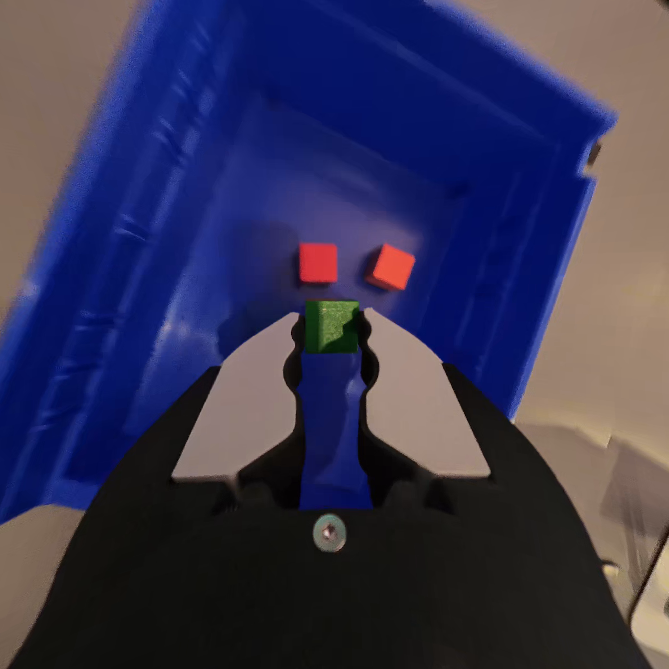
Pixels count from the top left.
**Question:** Relative to the camera, is the spot at pixel (450, 95) nearer than the spot at pixel (357, 395)? (yes/no)
**Answer:** yes

**Question:** Please identify which of the spot at pixel (172, 424) and the spot at pixel (583, 287) is nearest the camera.
**Answer:** the spot at pixel (172, 424)

**Question:** In this picture, how far from the camera is the spot at pixel (601, 382)?
**Answer:** 0.287 m

**Question:** Could you estimate how far the spot at pixel (613, 376) is from the camera?
**Answer:** 0.289 m

